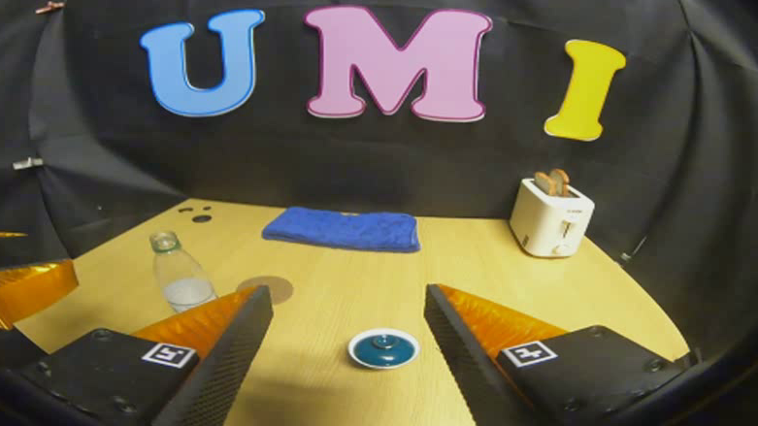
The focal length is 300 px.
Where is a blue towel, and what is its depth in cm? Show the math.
Pixel: (379, 230)
Edge pixels: (269, 224), (416, 234)
Size in pixels = √((416 - 269)² + (234 - 224)²) = 147 px
True size ≈ 34.3 cm
Distance from the camera = focal length · true size / size in pixels = 300 · 34.3 / 147 = 70.0 cm
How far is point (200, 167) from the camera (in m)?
0.715
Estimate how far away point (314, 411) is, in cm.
23.9
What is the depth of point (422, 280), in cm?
52.1
